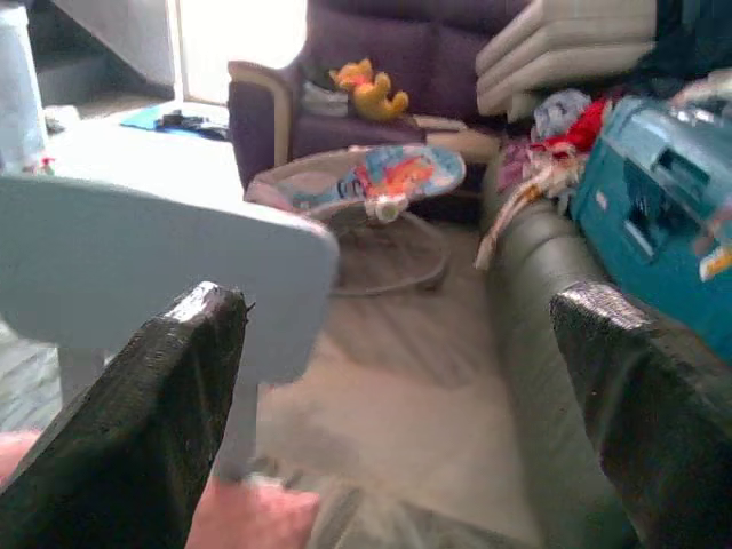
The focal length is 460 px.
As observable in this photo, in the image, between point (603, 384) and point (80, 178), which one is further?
point (80, 178)

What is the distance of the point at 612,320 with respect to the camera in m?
0.081

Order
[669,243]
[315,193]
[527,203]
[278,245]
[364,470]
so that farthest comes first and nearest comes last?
[315,193] > [527,203] > [364,470] > [669,243] > [278,245]

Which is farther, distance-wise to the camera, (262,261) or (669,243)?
(669,243)

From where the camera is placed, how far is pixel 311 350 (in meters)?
0.487

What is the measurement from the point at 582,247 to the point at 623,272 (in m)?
0.151

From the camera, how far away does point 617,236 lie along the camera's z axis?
796mm

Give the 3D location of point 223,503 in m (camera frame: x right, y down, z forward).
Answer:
(-0.150, 0.244, 0.488)

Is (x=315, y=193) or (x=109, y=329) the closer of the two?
(x=109, y=329)

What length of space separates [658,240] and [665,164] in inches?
4.75

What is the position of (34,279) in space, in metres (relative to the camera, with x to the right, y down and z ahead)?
(-0.343, 0.010, 0.482)

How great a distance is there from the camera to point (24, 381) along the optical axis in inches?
39.18

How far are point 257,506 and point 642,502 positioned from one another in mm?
497

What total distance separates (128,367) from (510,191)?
1.211 metres

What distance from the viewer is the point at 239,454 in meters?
0.537

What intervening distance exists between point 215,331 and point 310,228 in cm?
36.9

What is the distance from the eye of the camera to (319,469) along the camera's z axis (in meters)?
0.921

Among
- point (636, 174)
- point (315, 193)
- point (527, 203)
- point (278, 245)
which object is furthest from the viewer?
point (315, 193)

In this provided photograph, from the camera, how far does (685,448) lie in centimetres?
6.5

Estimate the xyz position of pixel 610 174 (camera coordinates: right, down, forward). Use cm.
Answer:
(45.0, -17.7, 86.1)

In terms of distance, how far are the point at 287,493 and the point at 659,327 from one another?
525 mm

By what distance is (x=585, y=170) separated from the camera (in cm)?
96.8

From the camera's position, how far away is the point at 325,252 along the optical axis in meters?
0.449
